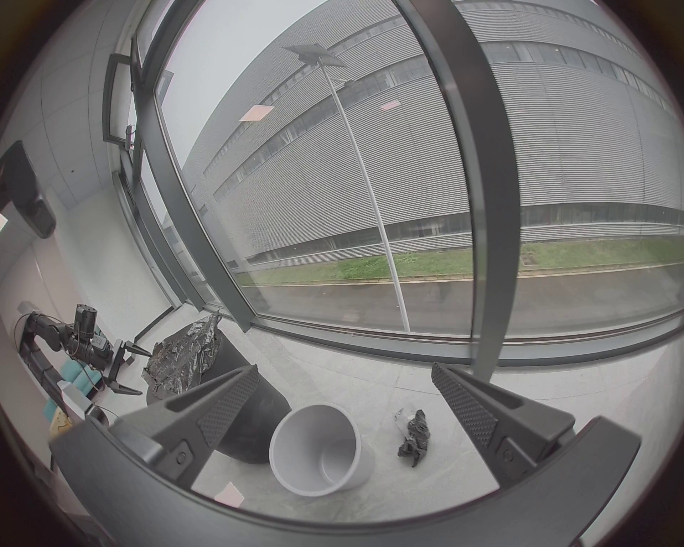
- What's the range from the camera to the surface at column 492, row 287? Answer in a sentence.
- It's roughly 303 mm from the lens.
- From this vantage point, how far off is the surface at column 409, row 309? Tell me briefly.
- Approximately 640 mm.
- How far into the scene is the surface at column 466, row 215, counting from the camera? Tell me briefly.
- Approximately 391 mm.
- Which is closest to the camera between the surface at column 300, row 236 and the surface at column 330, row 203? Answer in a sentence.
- The surface at column 330, row 203 is closer.
